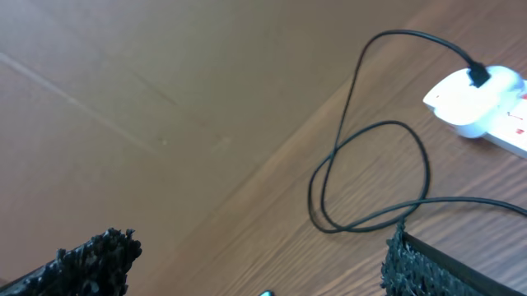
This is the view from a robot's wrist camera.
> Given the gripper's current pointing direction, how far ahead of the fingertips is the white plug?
16.9 cm.
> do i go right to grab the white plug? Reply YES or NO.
YES.
